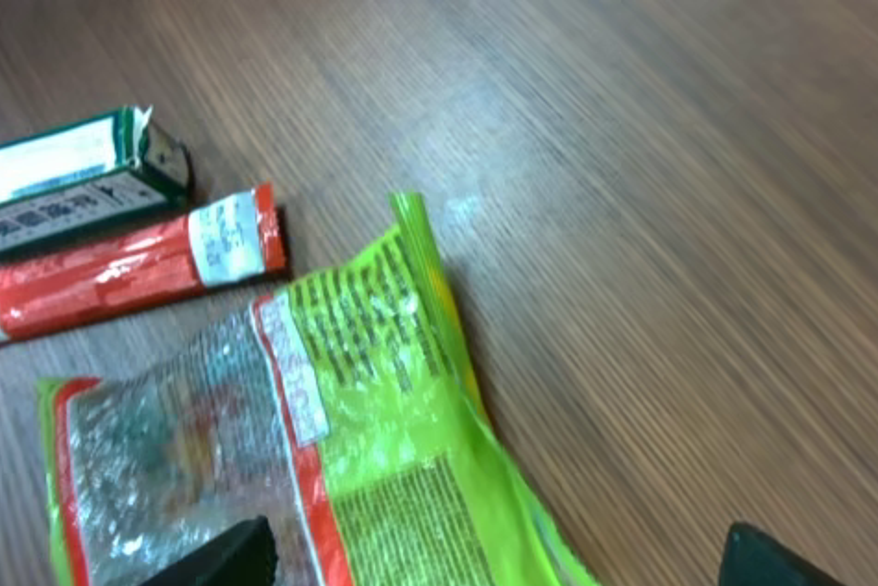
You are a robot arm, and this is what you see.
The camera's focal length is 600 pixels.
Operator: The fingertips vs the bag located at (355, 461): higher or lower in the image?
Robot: lower
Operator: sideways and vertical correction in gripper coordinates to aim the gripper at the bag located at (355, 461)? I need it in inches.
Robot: 1.7 inches to the left; 1.5 inches down
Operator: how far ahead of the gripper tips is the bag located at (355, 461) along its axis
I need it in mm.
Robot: 73 millimetres
